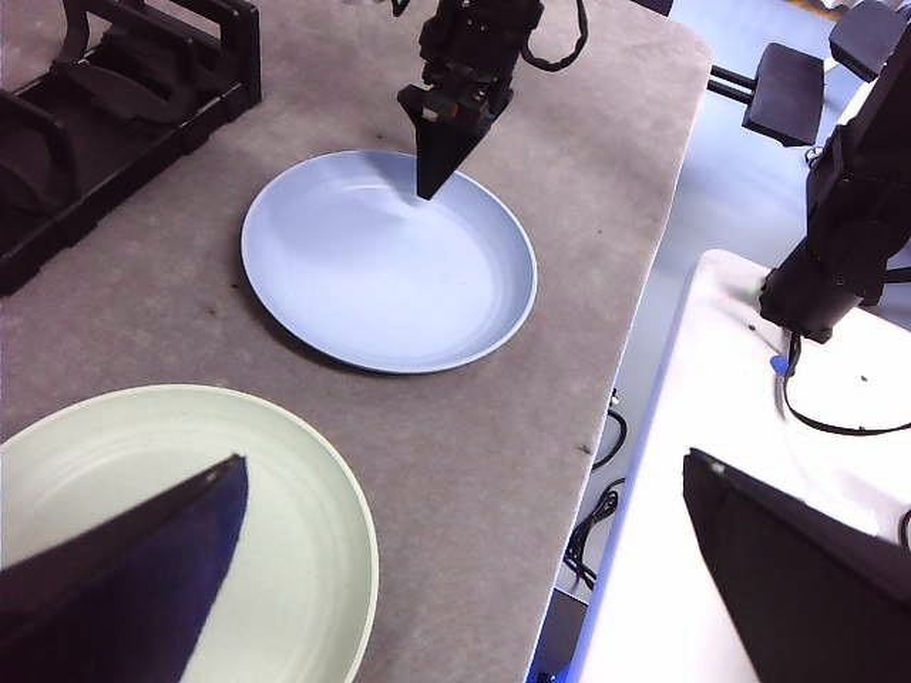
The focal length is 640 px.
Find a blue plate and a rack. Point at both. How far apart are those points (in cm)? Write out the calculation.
Blue plate: pixel (377, 271), depth ≈ 45.4 cm
Rack: pixel (100, 114), depth ≈ 46.5 cm
Difference in the image plane ≈ 23.0 cm
Depth difference = 46.5 − 45.4 = 1.1 cm
Distance = √(difference in the image plane² + depth difference²) = √(23.0² + 1.1²) = 23.0 cm
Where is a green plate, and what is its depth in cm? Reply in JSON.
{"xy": [143, 470], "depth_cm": 33.7}
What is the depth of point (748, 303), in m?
0.517
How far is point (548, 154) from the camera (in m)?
0.578
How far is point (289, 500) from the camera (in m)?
0.341
